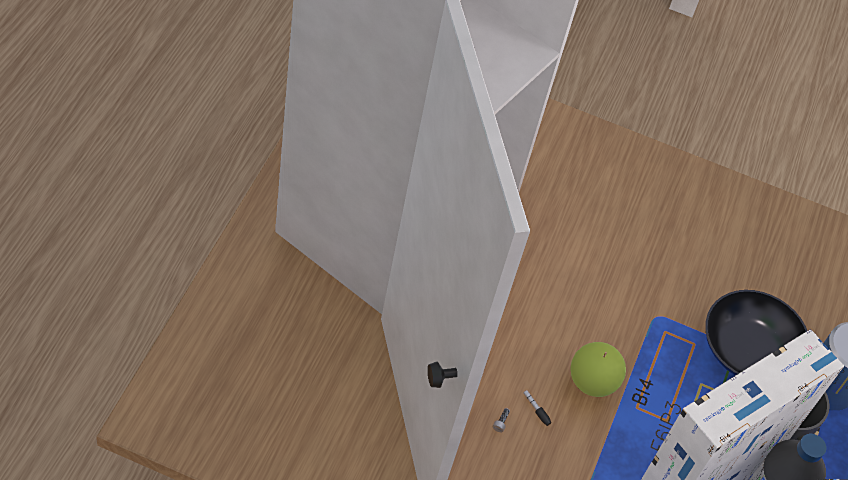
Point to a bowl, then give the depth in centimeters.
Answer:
[749, 328], 191.8 centimeters

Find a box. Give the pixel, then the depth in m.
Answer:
[747,415], 1.515 m

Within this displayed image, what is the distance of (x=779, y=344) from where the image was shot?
190.6cm

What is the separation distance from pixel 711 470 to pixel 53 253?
1581 mm

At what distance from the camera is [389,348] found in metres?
1.82

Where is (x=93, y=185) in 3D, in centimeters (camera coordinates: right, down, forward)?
(-66.0, -10.9, 284.5)

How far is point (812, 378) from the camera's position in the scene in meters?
1.55

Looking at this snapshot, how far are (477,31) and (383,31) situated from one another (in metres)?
0.30

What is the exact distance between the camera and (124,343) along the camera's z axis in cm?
265.1

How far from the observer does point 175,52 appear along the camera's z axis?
3070 millimetres

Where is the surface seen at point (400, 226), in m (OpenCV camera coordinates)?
(-0.028, -0.016, 1.678)

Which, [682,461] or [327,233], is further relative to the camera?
[327,233]

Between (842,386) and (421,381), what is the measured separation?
0.56m

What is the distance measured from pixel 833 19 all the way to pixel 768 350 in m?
1.72

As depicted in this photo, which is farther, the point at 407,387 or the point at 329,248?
the point at 329,248

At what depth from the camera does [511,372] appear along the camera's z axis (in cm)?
183.6

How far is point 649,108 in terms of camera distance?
3.16 metres

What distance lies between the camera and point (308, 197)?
1.80 m
